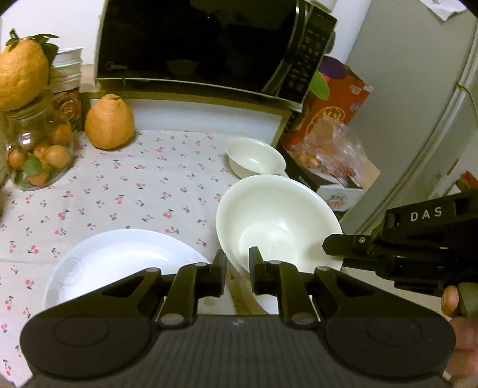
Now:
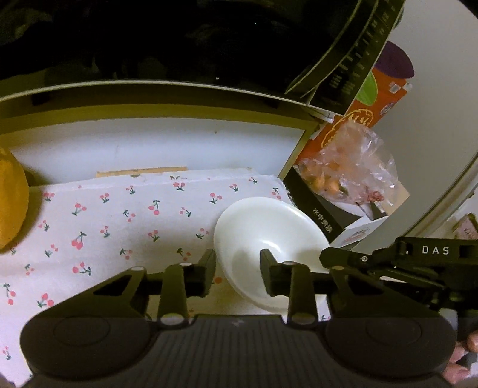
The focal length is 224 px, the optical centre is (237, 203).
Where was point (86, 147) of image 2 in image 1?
[163, 114]
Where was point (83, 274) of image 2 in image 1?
[162, 160]
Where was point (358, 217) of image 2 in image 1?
[333, 183]
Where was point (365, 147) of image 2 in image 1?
[335, 133]
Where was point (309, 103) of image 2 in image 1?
[277, 96]
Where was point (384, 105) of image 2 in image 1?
[351, 104]
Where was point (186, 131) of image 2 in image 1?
[215, 112]
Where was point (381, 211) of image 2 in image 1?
[357, 185]
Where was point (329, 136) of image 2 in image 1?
[310, 128]
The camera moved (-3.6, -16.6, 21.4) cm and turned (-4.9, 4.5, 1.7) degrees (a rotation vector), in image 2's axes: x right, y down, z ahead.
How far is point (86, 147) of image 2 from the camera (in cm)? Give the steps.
Same point in image 1: (163, 114)
Lens distortion: too large to triangulate
Depth ≈ 20.0 cm
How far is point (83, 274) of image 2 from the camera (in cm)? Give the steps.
Same point in image 1: (162, 160)
Lens distortion: too large to triangulate
Depth ≈ 15.1 cm
